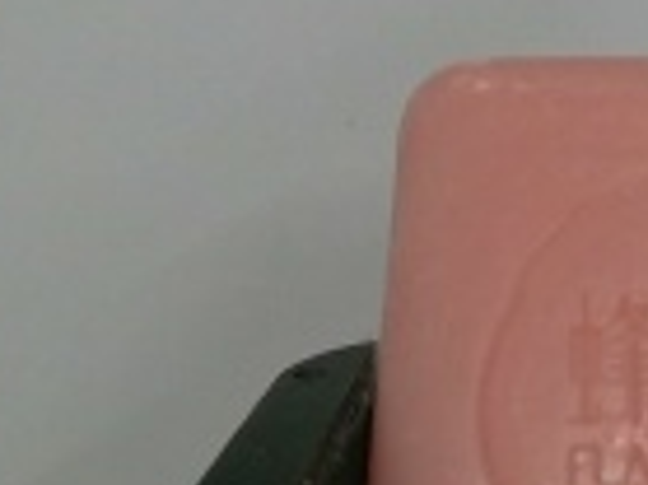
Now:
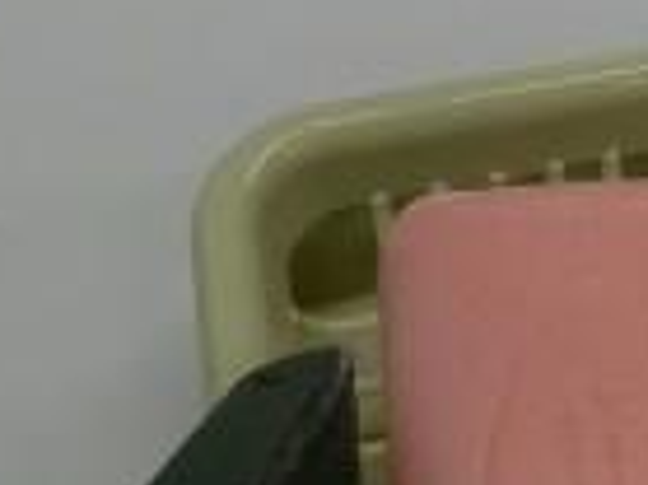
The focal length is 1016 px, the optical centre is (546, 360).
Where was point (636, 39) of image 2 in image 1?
out of view
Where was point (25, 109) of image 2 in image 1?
out of view
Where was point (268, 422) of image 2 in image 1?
on the gripper
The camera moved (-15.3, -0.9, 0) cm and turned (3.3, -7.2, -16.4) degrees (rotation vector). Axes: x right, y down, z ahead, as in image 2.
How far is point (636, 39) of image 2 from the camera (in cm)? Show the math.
Same point in image 1: out of view, so can't triangulate
Depth by eye ≈ 19.1 cm
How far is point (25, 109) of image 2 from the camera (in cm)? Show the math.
Same point in image 1: out of view, so can't triangulate
Depth by eye ≈ 17.8 cm
